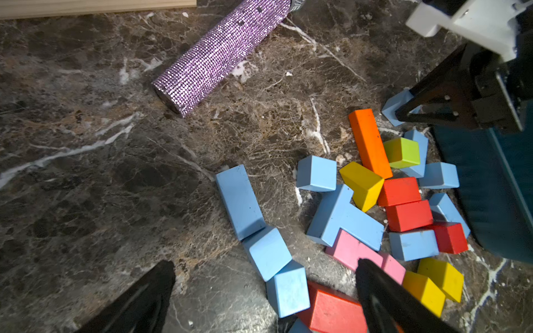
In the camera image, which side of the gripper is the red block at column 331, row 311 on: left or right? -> right
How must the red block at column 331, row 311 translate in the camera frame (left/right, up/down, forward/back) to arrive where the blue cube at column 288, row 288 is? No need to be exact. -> left: 0.04 meters, up: 0.02 meters, back: 0.01 meters
